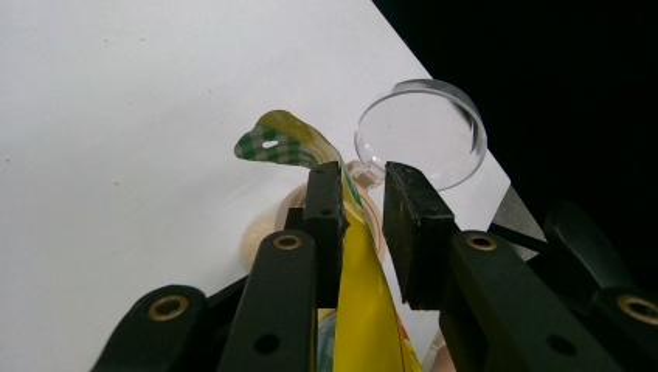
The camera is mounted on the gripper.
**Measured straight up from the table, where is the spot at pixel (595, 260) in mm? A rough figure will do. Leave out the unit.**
71

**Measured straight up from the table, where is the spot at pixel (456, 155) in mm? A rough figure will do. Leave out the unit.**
154

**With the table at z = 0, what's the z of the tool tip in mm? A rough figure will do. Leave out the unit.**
195

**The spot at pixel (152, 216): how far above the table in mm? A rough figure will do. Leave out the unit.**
0

